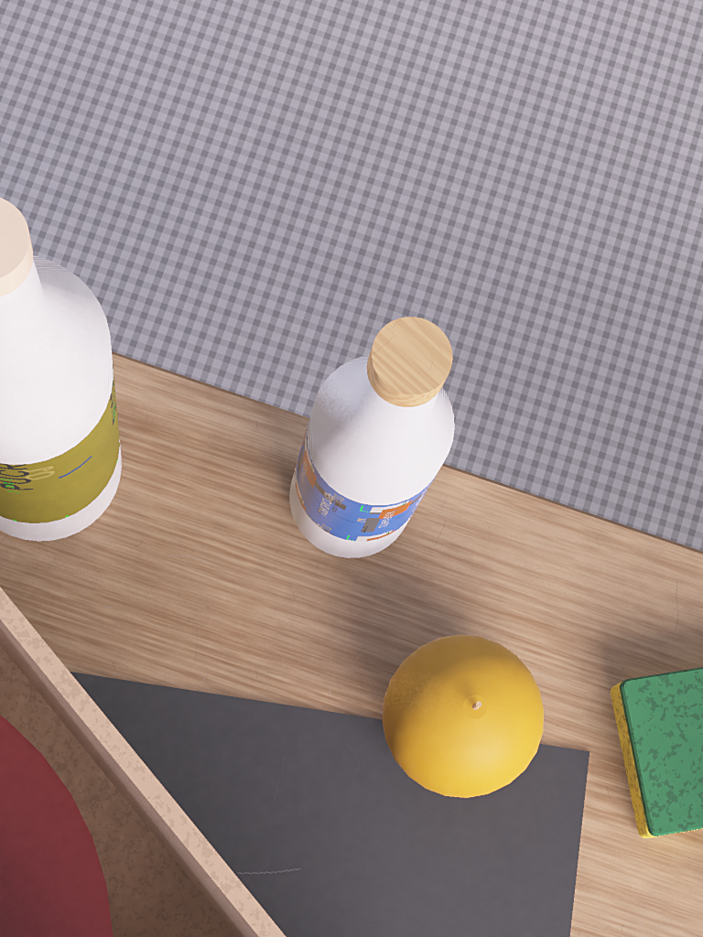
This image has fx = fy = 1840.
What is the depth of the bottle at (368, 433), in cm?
76.5
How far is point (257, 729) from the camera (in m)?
0.865
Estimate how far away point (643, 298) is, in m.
1.618
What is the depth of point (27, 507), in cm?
80.7
